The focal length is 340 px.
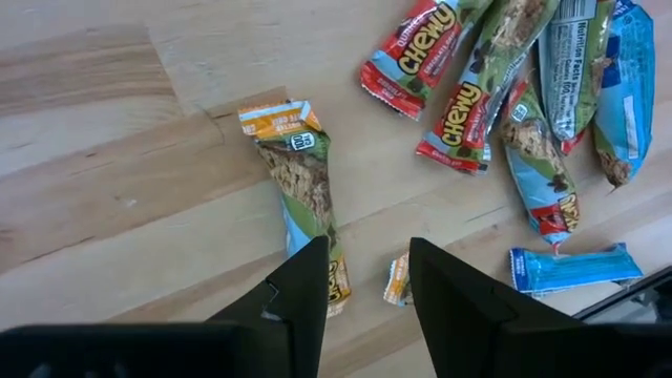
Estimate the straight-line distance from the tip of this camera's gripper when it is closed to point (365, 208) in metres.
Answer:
0.096

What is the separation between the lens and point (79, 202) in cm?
15.6

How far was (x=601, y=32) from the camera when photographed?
0.182 meters

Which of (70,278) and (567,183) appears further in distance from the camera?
(567,183)

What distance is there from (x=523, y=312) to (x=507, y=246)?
216 millimetres

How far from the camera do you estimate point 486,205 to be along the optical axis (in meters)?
0.233

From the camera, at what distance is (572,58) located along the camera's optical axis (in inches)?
7.47

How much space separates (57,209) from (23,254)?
0.091ft

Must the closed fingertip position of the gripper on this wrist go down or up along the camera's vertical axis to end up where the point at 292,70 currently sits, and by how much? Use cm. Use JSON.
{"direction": "up", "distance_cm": 7.7}

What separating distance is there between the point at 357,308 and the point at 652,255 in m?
0.299

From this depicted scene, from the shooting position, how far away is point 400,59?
16.4cm

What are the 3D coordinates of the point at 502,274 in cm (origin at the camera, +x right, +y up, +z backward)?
(12.7, -6.4, -26.2)

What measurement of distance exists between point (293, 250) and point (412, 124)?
0.314 feet

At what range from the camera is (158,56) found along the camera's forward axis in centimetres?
14.4

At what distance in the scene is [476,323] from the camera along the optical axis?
64 millimetres

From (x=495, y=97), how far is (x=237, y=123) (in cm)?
13.5

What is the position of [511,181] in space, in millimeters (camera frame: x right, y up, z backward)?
(118, 8, -231)

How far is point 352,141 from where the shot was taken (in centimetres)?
18.6

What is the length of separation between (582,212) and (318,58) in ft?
0.788

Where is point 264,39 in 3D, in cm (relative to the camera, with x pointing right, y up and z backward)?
(-3.4, 7.0, -15.4)

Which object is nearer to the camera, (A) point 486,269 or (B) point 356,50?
(B) point 356,50

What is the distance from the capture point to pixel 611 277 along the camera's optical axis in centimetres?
26.0

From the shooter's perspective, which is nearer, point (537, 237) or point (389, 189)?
point (389, 189)

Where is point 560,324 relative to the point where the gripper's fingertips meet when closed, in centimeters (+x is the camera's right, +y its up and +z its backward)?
(2.6, -0.2, 5.5)

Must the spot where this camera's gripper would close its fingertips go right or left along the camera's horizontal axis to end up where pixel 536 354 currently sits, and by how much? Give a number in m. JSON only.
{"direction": "right", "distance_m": 0.018}

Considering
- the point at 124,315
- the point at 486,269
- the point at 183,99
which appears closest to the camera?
the point at 183,99

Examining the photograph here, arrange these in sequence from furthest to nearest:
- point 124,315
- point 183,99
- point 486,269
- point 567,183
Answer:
point 486,269, point 567,183, point 124,315, point 183,99
